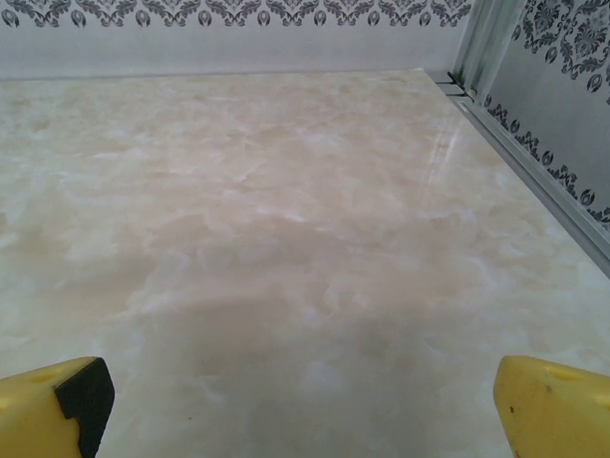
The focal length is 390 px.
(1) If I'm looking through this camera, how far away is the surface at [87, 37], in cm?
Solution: Depth: 38.5 centimeters.
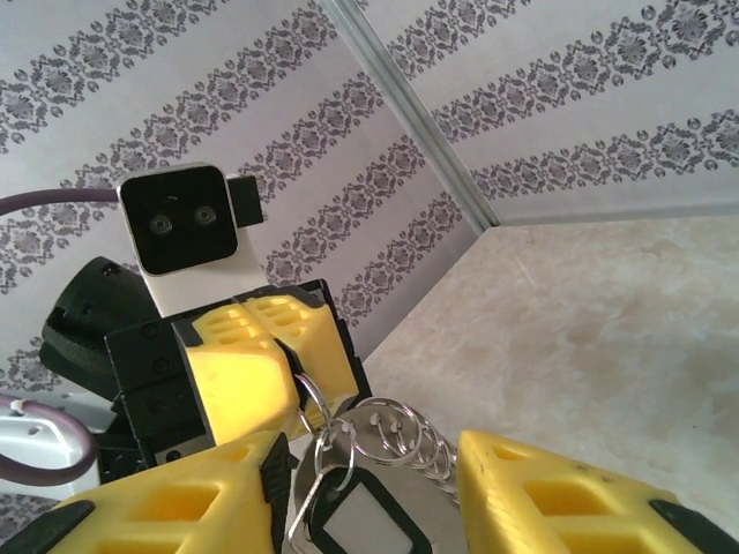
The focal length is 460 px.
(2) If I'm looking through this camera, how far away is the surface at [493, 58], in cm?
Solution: Depth: 63.8 centimeters.
